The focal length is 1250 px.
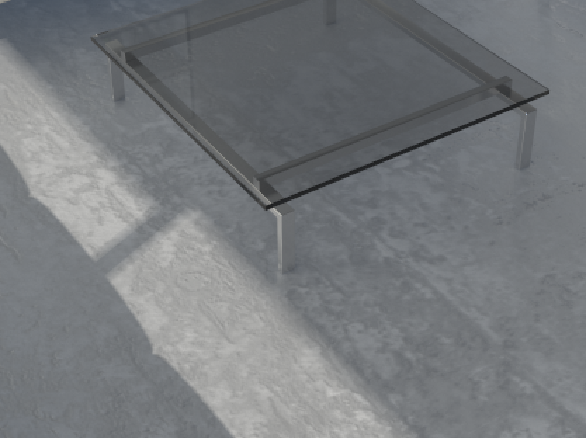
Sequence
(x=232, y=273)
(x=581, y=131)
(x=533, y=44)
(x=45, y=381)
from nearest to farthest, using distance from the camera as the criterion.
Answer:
(x=45, y=381) → (x=232, y=273) → (x=581, y=131) → (x=533, y=44)

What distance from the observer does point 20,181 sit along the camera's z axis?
9.11ft

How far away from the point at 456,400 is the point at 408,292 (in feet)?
0.96

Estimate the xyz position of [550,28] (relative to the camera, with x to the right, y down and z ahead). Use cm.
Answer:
(67, -50, 328)

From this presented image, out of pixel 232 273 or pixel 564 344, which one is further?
pixel 232 273

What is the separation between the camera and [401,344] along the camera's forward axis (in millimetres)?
2378

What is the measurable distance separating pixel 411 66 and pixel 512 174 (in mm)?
329

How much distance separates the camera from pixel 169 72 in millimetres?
2774

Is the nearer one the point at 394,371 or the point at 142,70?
the point at 394,371

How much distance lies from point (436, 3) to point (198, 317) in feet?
4.46

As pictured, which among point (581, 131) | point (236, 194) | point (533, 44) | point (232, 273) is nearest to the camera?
point (232, 273)

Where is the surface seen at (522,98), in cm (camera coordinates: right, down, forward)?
(49, -26, 268)

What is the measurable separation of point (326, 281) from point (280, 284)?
0.31ft

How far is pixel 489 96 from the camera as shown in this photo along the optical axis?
8.83 feet

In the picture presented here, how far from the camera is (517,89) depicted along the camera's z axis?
107 inches

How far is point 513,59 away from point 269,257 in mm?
974

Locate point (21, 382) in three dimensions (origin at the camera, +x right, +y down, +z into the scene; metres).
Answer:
(-0.50, 0.30, 2.30)

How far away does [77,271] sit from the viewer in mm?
2540

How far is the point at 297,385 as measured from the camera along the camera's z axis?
230cm

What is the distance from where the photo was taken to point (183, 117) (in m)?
2.63

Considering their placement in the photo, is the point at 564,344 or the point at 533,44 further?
the point at 533,44

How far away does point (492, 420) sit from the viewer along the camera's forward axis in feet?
7.33

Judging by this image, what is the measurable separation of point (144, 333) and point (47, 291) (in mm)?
238
